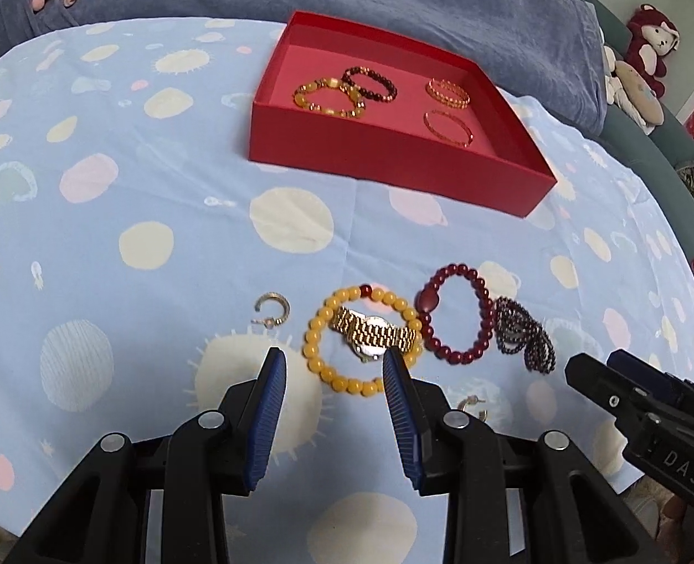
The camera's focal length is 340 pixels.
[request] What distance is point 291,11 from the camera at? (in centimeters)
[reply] 65.2 cm
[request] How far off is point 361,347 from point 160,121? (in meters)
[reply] 0.232 m
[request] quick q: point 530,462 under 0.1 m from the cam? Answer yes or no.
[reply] Yes
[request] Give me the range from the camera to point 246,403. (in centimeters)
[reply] 8.8 cm
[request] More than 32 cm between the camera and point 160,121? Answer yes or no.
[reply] No
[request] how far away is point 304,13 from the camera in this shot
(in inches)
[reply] 12.0 in
